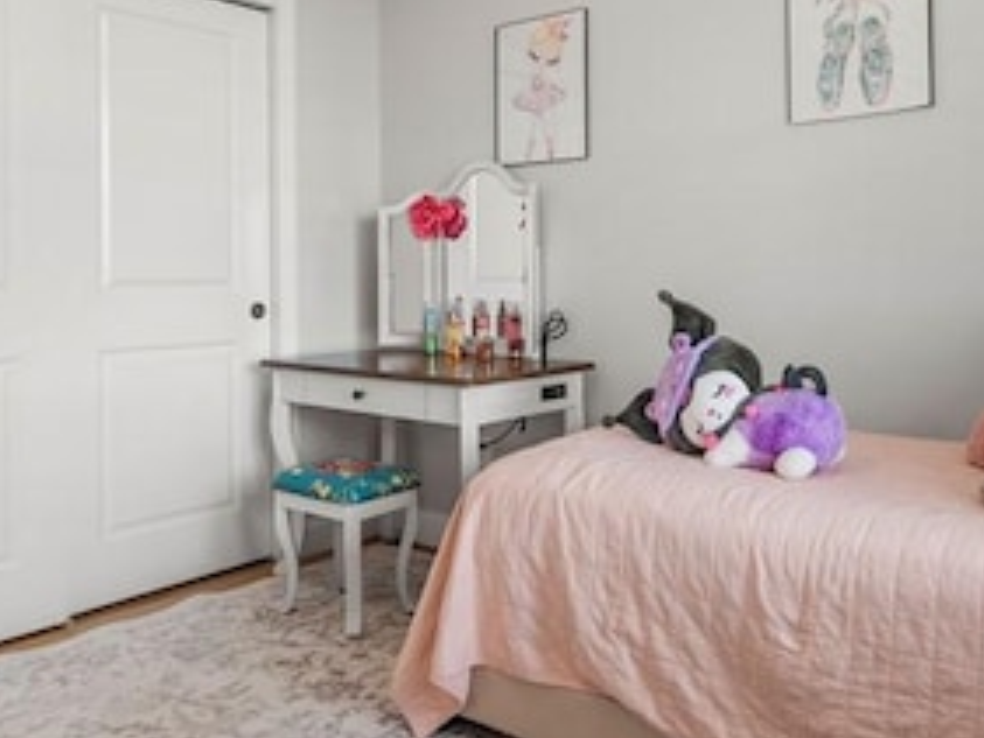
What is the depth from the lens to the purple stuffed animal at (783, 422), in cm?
193.2
